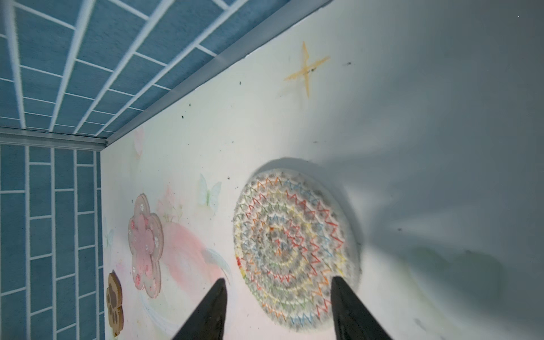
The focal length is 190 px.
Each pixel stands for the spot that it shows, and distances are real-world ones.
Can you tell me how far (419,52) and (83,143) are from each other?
0.749 metres

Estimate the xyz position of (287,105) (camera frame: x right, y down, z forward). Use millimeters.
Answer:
(10, -49, 143)

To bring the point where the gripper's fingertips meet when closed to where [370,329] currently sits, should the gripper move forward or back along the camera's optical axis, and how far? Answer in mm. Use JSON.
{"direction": "back", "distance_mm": 38}

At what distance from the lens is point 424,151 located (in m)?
0.093

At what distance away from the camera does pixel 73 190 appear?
52.9cm

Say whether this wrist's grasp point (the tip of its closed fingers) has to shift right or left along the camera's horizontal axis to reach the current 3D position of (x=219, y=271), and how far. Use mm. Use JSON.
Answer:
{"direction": "left", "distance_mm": 57}

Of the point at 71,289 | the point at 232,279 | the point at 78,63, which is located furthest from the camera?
the point at 71,289

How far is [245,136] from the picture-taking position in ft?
0.558

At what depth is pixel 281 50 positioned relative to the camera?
14.6 centimetres

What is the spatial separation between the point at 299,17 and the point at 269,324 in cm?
22.0

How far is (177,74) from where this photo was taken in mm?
266

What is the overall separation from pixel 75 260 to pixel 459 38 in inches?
32.27

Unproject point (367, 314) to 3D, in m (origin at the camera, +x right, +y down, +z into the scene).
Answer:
(0.030, 0.042, 0.063)

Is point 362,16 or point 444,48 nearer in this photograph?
point 444,48

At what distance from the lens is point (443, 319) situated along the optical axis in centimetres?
8.8

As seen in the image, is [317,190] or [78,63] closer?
[317,190]

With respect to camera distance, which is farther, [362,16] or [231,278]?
[231,278]

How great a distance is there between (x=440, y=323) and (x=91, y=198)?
769 millimetres

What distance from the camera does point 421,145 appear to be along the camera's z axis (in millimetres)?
94

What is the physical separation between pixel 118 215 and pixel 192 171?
1.096 ft

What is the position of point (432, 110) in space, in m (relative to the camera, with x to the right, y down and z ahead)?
(0.076, -0.030, 0.091)

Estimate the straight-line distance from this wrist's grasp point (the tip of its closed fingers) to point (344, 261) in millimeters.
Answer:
47

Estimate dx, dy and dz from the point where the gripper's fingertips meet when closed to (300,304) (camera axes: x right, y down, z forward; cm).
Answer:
(1.8, 3.4, 4.0)

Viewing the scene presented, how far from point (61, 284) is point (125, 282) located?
283 mm

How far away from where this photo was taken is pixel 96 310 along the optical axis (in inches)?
21.87

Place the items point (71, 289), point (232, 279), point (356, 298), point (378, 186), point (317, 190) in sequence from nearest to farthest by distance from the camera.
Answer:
point (356, 298)
point (378, 186)
point (317, 190)
point (232, 279)
point (71, 289)

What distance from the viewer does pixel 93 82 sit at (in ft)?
0.914
